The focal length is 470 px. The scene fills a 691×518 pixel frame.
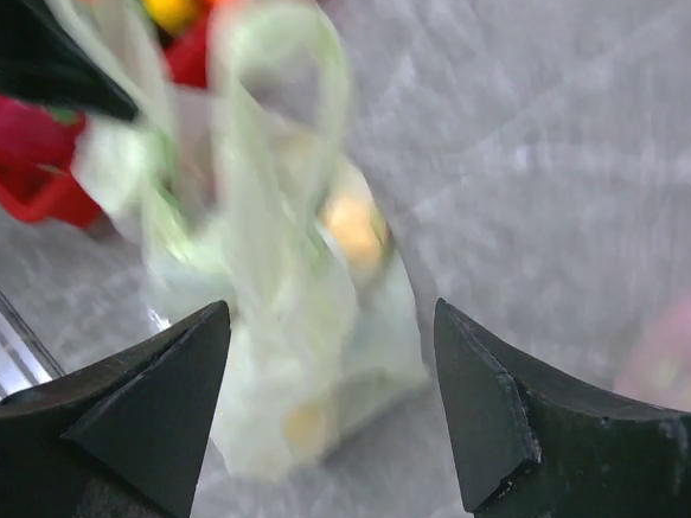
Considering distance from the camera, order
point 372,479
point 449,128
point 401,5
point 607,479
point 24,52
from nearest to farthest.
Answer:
point 607,479 < point 24,52 < point 372,479 < point 449,128 < point 401,5

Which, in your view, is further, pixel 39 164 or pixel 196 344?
pixel 39 164

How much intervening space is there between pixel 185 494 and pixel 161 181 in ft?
0.790

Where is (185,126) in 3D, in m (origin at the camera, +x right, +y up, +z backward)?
(-0.115, 0.095, -0.333)

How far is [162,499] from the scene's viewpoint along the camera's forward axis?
98mm

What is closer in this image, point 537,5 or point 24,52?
point 24,52

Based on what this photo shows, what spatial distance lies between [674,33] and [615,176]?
158mm

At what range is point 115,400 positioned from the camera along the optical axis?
3.07 inches

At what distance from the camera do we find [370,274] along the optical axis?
1.167 feet

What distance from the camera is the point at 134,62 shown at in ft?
0.932

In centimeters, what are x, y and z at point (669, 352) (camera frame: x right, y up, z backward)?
(24.9, -7.2, -35.5)

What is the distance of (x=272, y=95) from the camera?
1.587ft

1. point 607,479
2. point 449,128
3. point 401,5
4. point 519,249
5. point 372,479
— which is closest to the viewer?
point 607,479

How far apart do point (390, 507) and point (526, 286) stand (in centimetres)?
20.9

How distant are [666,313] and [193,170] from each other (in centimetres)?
38.0

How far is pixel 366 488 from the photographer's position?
0.369m

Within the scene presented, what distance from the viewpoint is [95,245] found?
47.0 cm

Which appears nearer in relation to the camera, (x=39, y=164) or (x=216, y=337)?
(x=216, y=337)

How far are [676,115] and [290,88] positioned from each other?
0.362 m

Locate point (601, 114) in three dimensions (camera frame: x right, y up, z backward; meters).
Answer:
(0.233, 0.132, -0.420)

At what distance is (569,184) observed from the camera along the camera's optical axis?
0.407m

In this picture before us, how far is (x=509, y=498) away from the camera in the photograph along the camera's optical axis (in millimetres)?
81

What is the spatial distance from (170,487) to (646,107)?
47.9cm
